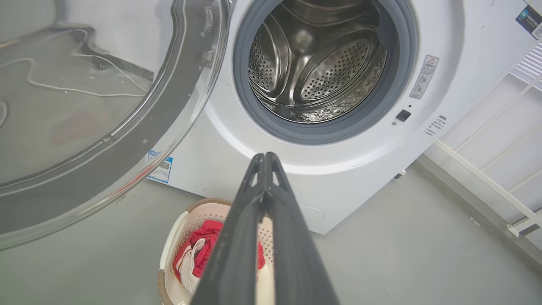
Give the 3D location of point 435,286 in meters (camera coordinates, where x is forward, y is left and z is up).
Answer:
(0.771, -0.651, -0.547)

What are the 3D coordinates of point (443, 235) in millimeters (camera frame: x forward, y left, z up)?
(1054, -922, -467)

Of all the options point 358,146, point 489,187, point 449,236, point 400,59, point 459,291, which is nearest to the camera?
point 400,59

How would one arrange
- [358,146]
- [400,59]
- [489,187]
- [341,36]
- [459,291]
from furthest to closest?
[489,187]
[459,291]
[341,36]
[358,146]
[400,59]

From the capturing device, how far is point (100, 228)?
483mm

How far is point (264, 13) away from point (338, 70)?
0.400m

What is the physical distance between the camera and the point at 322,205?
61.0 centimetres

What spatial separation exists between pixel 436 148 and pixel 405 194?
2.093 feet

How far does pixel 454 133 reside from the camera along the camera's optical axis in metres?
1.447

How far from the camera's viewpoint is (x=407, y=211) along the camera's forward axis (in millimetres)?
1086

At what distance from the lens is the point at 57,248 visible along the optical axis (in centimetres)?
41.9

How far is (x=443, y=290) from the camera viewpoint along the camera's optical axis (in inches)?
30.29

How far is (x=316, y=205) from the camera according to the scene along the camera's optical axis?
2.015 ft

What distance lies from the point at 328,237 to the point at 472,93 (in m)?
0.594

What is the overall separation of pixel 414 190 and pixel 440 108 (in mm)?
1126

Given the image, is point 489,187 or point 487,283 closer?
point 487,283

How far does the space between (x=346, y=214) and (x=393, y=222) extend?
1.668 ft

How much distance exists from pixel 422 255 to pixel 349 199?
621mm

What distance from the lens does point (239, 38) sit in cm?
37.6

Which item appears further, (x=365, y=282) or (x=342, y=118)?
(x=365, y=282)

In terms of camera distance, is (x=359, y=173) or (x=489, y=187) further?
(x=489, y=187)

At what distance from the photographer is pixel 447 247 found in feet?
3.249

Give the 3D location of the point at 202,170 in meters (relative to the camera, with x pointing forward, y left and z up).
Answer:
(0.556, 0.178, -0.062)
